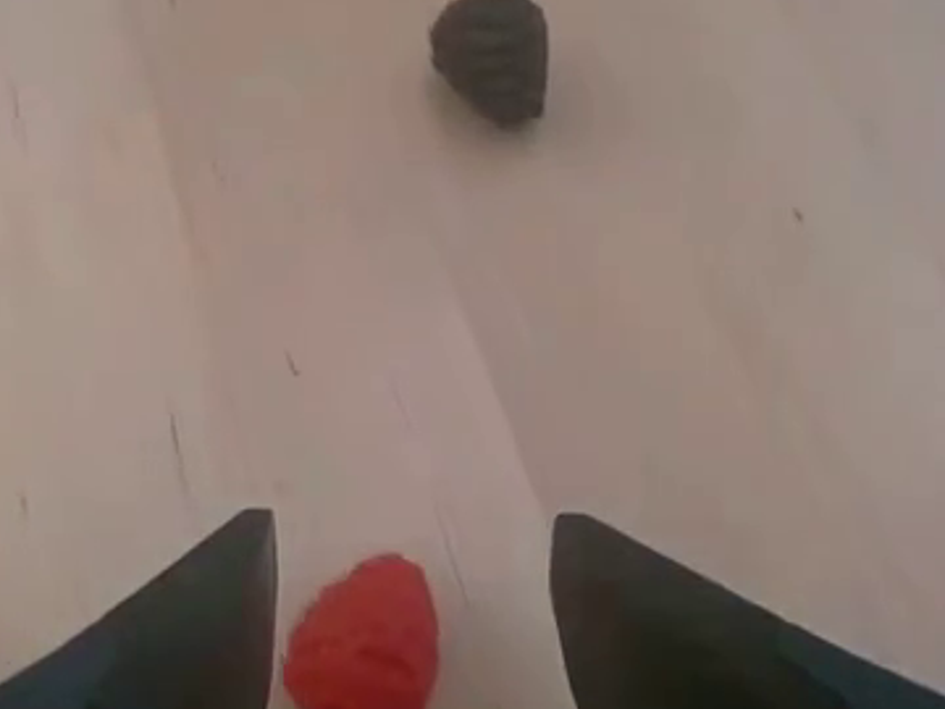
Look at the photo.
Can you tell me the distance from the gripper's fingers to the small red berry at (x=366, y=647)? A rough figure will do. Use a full sentence.
The small red berry at (x=366, y=647) lies roughly 2cm from the fingertips.
How do I get my jaws over to the dark berry at (x=492, y=48)? Need all three directions. A rough figure will do. Use a full sentence.
From the current fingertip position, the dark berry at (x=492, y=48) is reached by moving 2cm to the right, 7cm up and 9cm forward.
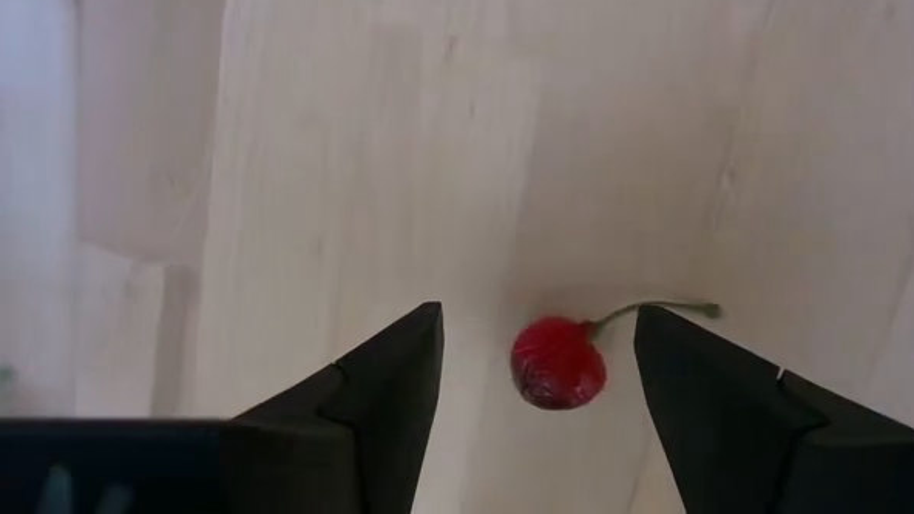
Can you tell me the distance from the gripper's fingers to the bright red cherry at (x=556, y=363)? A rough figure will do. Use a full sentence.
The bright red cherry at (x=556, y=363) lies roughly 2cm from the fingertips.
